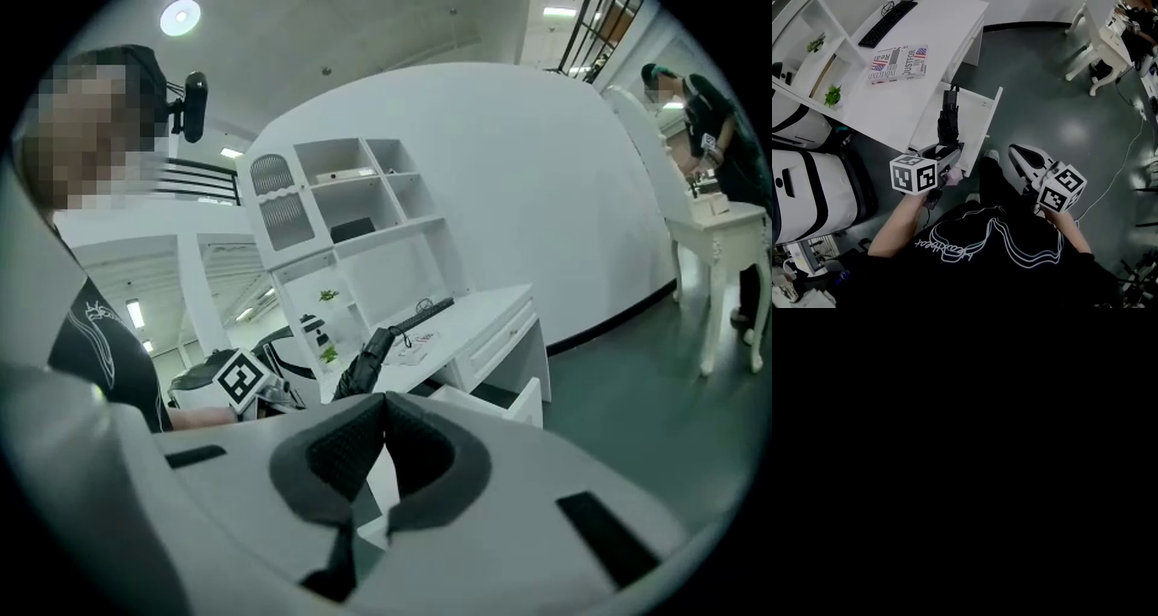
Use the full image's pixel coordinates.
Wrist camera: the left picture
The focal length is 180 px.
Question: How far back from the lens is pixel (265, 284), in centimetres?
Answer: 393.7 centimetres.

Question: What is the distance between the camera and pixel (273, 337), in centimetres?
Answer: 131.4 centimetres.

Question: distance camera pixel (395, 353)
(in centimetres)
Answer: 57.5 centimetres.

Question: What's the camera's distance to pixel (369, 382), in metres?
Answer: 0.251 metres.

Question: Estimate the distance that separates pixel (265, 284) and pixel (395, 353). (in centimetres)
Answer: 451.7 centimetres.

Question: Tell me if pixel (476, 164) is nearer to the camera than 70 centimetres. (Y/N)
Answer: N.

